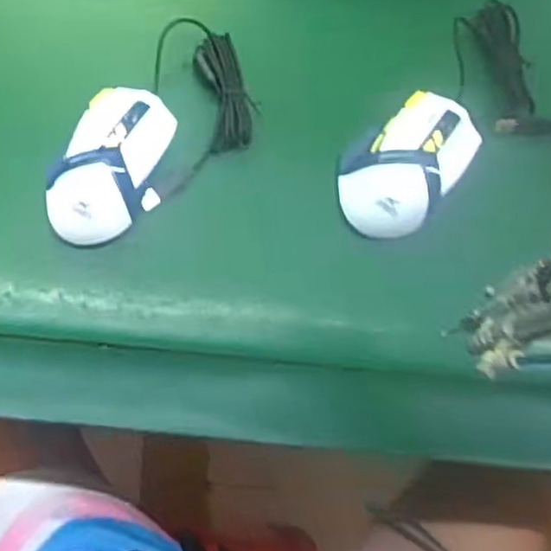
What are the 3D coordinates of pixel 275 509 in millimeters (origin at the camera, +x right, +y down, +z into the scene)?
(-15, 394, 1246)

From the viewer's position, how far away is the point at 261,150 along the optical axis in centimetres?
50.7

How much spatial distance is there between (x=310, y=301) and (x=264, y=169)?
0.104m

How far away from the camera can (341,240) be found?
51.9 centimetres

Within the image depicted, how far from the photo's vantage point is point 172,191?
486 millimetres

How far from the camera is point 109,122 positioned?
44.4 cm

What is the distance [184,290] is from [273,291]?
0.210 ft

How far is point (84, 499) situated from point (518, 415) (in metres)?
0.386

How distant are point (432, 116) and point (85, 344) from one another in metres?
0.304

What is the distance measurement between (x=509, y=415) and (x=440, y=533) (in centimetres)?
33.6

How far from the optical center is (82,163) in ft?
1.432

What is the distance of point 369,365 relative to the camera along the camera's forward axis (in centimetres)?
50.2

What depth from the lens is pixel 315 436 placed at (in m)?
0.481

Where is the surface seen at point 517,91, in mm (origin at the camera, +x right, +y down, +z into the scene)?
(191, -155, 570)

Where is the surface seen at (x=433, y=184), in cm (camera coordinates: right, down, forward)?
(10.8, -6.9, 49.7)

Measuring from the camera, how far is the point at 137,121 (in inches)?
17.95

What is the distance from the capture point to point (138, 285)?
473mm

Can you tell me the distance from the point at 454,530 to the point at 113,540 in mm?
373
